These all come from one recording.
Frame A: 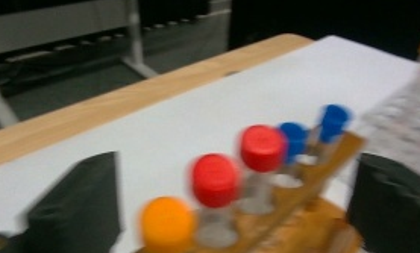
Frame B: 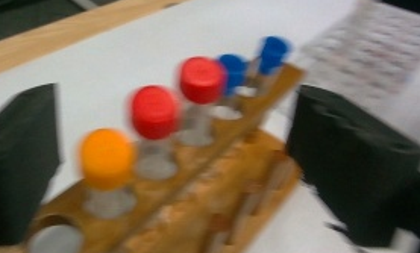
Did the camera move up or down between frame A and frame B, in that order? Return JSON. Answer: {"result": "down"}
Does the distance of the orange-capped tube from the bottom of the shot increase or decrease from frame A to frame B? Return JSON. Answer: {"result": "increase"}
